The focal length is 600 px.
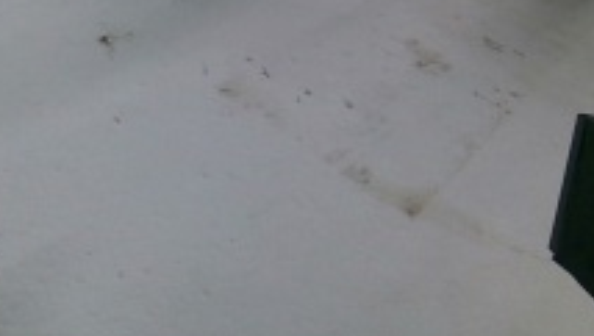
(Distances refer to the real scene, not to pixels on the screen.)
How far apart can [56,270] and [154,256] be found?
0.077 feet

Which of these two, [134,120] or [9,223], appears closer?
[9,223]

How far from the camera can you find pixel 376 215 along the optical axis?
0.169 metres

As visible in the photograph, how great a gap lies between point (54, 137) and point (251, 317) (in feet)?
0.264

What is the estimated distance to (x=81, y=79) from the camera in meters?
0.191

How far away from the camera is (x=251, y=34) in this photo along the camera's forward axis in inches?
8.78

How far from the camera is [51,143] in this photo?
168 millimetres

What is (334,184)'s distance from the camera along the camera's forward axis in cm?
17.5

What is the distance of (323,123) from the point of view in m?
0.193

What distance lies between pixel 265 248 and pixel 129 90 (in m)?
0.074

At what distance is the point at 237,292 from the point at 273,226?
0.075 ft

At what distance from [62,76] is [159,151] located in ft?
0.160

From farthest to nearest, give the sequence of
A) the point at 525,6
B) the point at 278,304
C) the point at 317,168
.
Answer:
the point at 525,6
the point at 317,168
the point at 278,304

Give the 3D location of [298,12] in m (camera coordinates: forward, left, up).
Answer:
(0.239, 0.000, 0.062)

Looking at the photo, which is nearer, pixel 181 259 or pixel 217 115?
pixel 181 259

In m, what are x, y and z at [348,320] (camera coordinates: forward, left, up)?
(0.145, -0.011, -0.035)

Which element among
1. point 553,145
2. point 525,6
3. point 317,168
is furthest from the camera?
point 525,6

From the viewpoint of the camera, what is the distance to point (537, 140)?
204mm

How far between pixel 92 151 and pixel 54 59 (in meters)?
0.049

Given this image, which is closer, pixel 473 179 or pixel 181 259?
pixel 181 259

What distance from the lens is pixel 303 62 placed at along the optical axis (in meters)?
0.215

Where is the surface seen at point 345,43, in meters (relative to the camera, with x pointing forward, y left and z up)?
(0.229, -0.017, 0.047)

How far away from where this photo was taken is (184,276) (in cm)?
14.5
